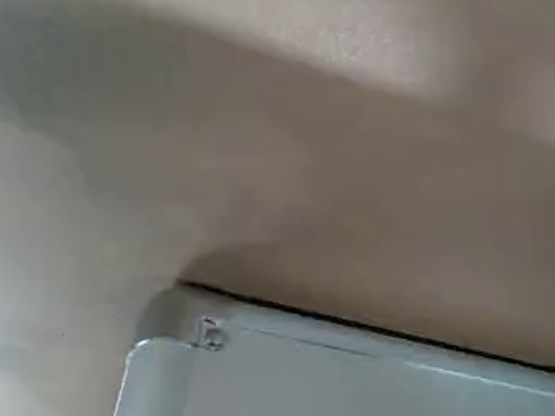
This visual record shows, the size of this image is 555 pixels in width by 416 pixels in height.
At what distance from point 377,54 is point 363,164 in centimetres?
2.9

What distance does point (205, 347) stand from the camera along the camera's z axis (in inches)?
6.21

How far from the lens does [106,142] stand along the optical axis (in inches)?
5.77

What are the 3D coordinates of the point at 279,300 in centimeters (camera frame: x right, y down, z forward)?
(0.1, 2.8, 18.2)

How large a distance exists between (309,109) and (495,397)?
105 millimetres

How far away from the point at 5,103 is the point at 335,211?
0.269ft

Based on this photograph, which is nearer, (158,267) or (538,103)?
(538,103)

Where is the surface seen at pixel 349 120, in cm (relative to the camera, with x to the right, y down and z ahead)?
(1.6, -1.9, 13.8)

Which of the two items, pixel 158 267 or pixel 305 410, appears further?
pixel 158 267

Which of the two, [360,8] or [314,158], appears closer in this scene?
[360,8]

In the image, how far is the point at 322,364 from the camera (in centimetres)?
16.5

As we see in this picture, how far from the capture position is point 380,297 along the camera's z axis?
178mm

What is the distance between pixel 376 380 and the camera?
0.168 m

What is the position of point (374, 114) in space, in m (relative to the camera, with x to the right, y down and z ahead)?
(0.022, -0.021, 0.136)

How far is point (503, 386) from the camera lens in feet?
0.591

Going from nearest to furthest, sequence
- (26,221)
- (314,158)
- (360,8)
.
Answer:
1. (360,8)
2. (314,158)
3. (26,221)

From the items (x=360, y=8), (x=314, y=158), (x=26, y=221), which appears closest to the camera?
(x=360, y=8)

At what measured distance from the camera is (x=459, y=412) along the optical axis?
0.169 m

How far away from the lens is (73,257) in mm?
175

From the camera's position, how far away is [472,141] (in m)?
0.139

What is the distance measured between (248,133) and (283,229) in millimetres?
31

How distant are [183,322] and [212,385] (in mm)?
20

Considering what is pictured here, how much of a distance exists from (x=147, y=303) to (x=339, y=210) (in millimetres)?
70
